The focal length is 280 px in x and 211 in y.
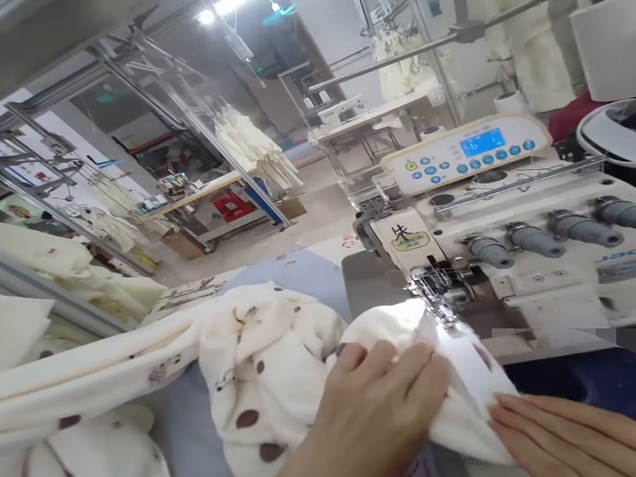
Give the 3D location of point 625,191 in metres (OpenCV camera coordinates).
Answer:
(0.239, -0.049, 0.228)

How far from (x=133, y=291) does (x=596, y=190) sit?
3.398 ft

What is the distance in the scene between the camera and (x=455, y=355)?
0.870 feet

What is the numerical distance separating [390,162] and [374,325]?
0.718ft

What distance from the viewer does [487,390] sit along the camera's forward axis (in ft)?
0.772

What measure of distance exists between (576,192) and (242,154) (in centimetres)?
273.4

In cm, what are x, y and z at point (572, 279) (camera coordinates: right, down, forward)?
(22.1, 4.5, 26.7)

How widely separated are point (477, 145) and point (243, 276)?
2.146ft

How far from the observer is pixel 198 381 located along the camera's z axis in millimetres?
517

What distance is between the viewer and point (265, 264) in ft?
2.492

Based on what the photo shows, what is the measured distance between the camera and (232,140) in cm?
251.2

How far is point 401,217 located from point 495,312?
0.162 m

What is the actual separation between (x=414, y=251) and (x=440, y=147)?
0.479ft

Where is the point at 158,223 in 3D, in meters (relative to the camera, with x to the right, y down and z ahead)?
(-1.865, -0.234, 3.194)

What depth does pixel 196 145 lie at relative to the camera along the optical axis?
6785 millimetres

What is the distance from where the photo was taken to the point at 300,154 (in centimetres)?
376.8

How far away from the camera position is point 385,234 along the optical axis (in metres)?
0.265

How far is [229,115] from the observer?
7.781ft
